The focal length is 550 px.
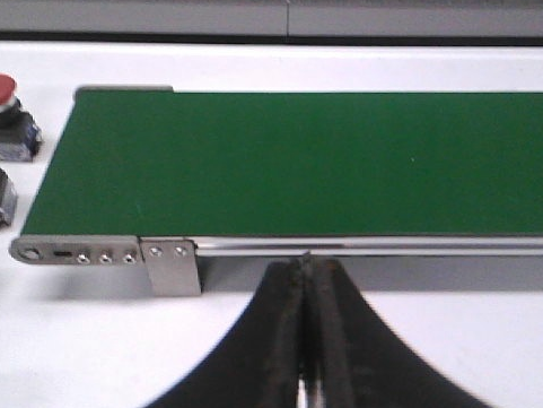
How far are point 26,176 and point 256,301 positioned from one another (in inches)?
17.61

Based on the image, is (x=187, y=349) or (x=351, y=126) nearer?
(x=187, y=349)

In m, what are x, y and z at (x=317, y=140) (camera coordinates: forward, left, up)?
(0.420, -0.035, 0.048)

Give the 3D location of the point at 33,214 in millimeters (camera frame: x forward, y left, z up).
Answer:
(374, 154, -6)

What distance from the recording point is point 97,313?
0.405 metres

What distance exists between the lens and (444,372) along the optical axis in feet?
1.224

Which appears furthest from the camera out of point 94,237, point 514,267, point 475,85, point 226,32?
point 226,32

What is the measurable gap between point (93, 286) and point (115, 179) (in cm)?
8.3

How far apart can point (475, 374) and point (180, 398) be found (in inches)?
13.80

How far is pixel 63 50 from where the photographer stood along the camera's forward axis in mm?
606

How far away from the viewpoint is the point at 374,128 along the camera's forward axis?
427mm

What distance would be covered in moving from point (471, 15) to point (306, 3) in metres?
0.179

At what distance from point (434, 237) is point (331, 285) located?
0.912 ft

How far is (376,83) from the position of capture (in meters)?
0.572

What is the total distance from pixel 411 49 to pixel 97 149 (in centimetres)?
37.1

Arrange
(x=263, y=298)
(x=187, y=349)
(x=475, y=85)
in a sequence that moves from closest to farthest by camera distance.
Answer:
(x=263, y=298), (x=187, y=349), (x=475, y=85)

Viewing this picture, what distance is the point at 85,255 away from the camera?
0.363m

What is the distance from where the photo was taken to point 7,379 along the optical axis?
37.6cm

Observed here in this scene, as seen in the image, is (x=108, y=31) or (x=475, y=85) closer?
(x=475, y=85)

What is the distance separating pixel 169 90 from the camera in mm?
457

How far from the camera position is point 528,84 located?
1.867 ft

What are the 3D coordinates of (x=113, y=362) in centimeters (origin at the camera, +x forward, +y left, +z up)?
(38.1, 10.4, -10.3)

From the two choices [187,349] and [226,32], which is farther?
[226,32]
